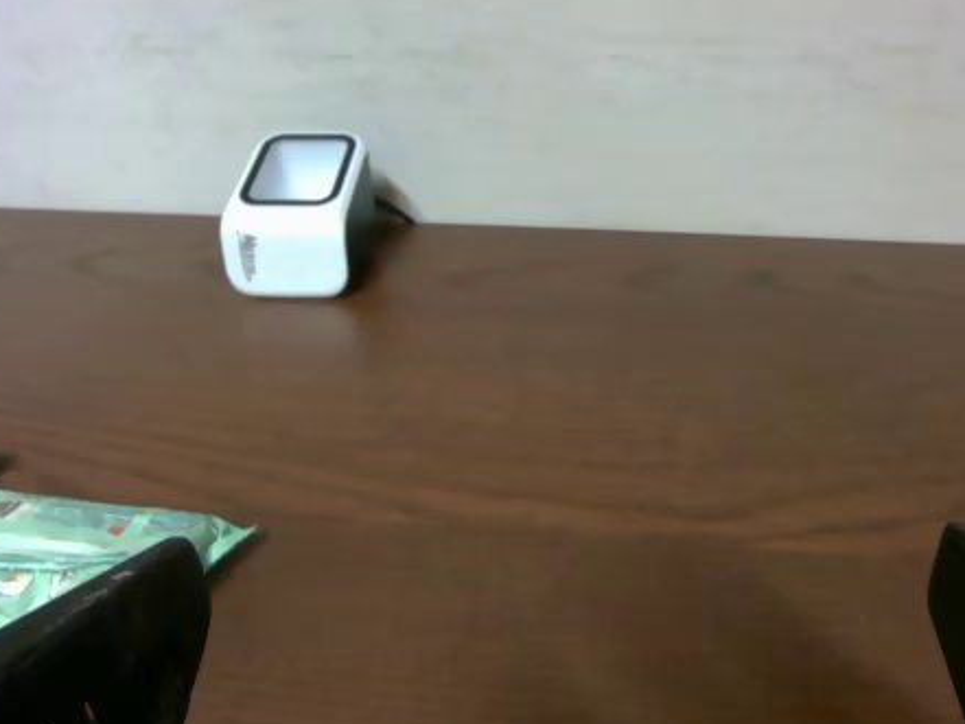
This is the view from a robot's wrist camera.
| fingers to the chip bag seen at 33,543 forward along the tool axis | 143 mm |
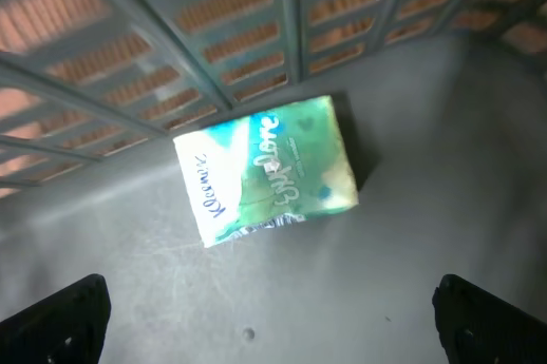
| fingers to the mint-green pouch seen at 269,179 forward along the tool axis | 64 mm |
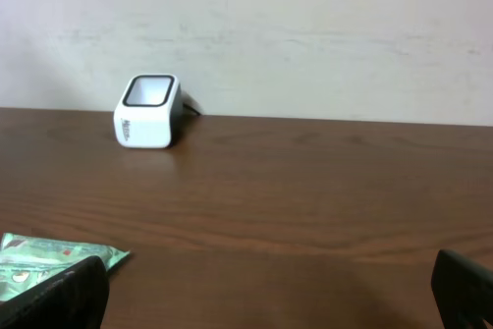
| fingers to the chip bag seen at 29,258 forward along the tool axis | 143 mm |
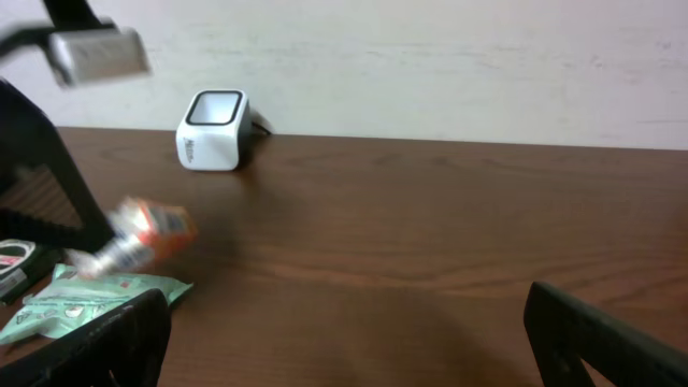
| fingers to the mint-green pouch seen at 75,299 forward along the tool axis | 136 mm |
